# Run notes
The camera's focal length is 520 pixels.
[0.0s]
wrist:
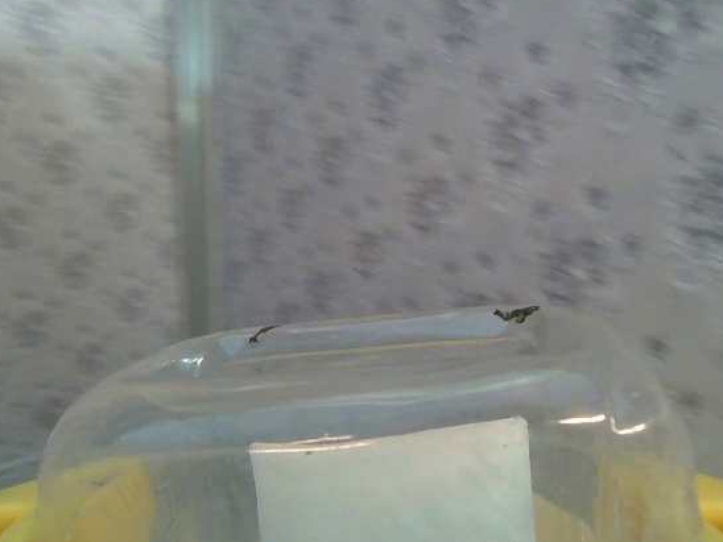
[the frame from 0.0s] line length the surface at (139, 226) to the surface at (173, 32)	23 cm.
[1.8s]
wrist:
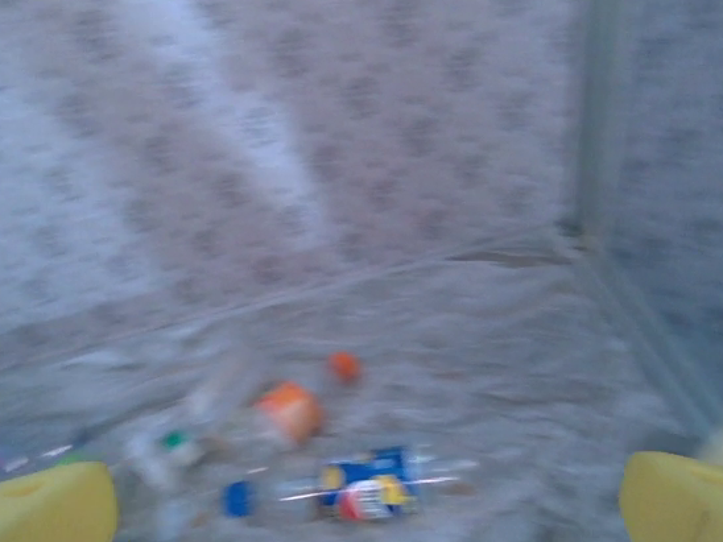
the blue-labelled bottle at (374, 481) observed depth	42 cm.
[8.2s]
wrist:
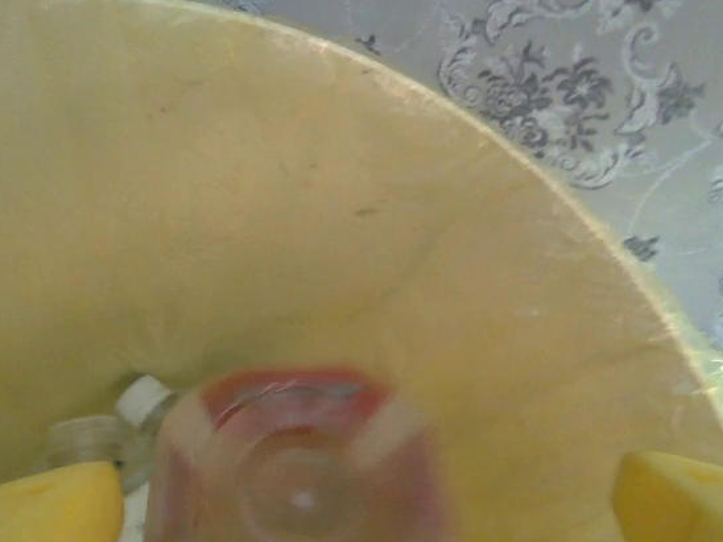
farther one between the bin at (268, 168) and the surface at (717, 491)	The bin at (268, 168).
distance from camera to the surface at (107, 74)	13 cm.
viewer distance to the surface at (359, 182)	17 cm.
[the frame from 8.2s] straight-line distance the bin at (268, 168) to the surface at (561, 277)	10 cm.
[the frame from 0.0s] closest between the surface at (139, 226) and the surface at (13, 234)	The surface at (13, 234).
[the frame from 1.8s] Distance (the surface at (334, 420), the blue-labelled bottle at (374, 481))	13 cm.
